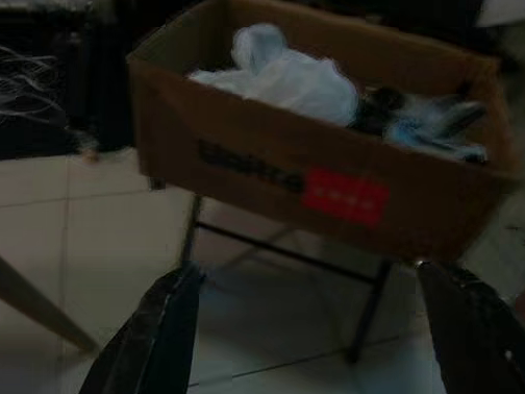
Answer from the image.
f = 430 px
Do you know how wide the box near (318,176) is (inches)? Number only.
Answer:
17
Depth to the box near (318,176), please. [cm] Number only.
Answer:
50
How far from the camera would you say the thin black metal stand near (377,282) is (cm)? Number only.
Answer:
83
